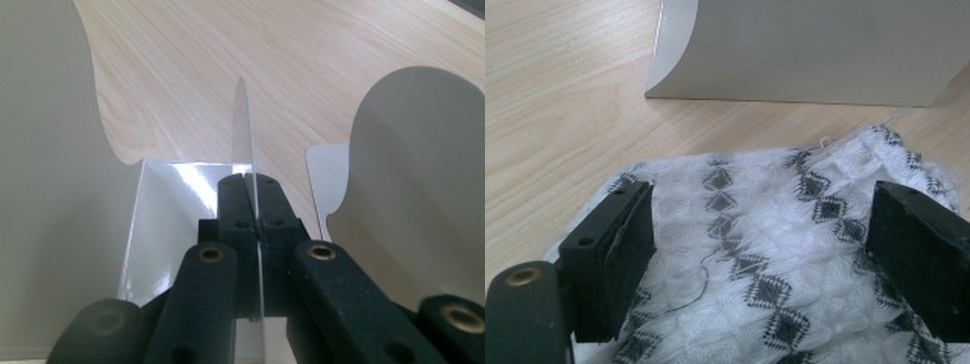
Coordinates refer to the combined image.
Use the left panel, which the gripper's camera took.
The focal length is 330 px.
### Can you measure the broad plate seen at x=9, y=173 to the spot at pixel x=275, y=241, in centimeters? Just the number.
8.6

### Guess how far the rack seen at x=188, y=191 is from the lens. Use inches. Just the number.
9.8

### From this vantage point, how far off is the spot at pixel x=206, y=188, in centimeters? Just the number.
25.1

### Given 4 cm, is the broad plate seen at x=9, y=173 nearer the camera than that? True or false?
false

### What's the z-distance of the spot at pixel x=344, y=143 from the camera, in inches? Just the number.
10.8

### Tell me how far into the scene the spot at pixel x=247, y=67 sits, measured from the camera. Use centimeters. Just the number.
31.0

